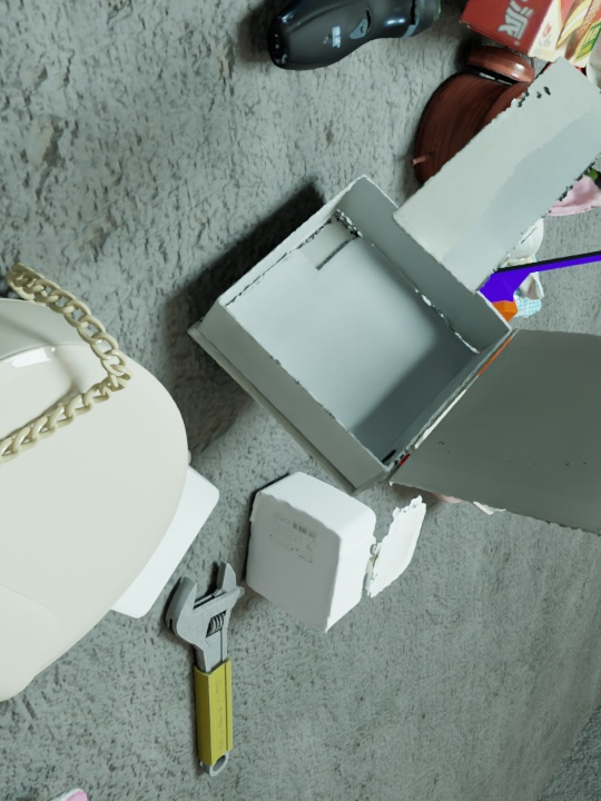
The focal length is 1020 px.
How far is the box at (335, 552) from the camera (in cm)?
88.7
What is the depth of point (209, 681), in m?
0.89
